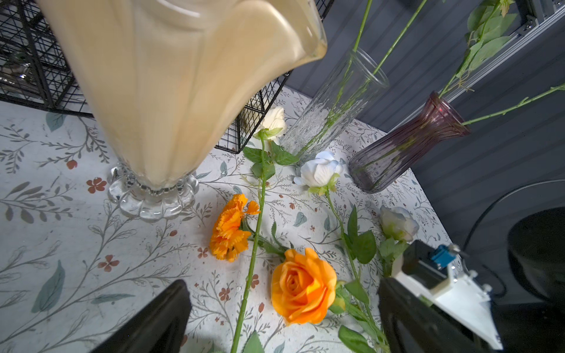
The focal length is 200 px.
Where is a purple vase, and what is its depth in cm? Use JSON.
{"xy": [379, 163], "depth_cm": 43.8}
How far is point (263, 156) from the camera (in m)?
0.34
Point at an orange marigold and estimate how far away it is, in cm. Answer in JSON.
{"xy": [228, 241], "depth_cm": 22.2}
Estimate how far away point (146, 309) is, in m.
0.07
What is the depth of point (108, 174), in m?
0.22
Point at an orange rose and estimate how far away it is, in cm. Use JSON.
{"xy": [305, 278], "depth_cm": 19.7}
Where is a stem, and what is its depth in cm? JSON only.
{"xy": [263, 184], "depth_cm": 29.7}
